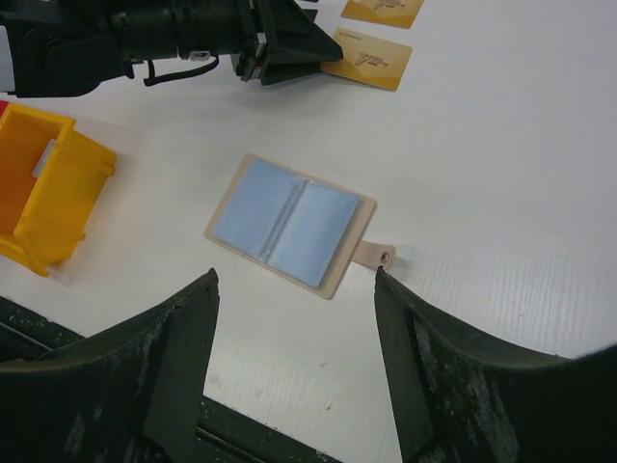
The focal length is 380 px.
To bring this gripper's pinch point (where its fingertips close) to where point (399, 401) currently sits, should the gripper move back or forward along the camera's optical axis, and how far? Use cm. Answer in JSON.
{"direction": "back", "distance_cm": 3.8}

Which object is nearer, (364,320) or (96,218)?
(364,320)

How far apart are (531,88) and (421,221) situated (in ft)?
0.52

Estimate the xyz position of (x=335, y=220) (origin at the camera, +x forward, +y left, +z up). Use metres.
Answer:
(0.368, -0.023, 0.013)

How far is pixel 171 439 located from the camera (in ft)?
0.32

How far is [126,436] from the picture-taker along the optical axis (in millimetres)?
75

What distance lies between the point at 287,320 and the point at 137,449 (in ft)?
0.93

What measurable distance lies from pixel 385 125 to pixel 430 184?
78mm

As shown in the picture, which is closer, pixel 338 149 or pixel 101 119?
pixel 338 149

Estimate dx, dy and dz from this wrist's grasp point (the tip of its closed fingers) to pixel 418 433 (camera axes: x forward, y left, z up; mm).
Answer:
(-57, -33, -29)

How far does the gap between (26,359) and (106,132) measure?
29.7cm

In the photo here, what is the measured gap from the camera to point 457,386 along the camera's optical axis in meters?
0.07

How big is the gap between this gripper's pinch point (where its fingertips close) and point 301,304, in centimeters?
21.6

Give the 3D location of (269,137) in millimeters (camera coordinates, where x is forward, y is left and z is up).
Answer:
(419, 46, 106)

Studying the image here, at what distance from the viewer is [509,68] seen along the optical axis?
1.166ft

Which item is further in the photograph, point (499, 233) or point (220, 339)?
point (220, 339)

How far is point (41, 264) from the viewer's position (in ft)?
1.41

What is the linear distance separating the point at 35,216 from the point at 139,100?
198mm

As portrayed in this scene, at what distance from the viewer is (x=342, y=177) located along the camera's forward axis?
37.9cm

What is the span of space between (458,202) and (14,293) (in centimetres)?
54.1

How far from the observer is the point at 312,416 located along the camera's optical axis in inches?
13.02

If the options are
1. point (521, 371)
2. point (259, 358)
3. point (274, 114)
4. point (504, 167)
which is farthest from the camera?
point (274, 114)

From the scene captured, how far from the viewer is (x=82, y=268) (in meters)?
0.46

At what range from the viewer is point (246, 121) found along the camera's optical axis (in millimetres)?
435

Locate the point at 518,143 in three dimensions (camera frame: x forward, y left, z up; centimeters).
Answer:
(33.6, -18.5, 8.1)

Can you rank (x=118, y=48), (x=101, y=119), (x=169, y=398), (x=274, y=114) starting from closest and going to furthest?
(x=169, y=398) → (x=118, y=48) → (x=274, y=114) → (x=101, y=119)

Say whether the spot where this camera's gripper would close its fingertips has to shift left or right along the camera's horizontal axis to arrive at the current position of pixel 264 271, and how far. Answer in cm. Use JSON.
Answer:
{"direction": "left", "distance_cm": 4.1}
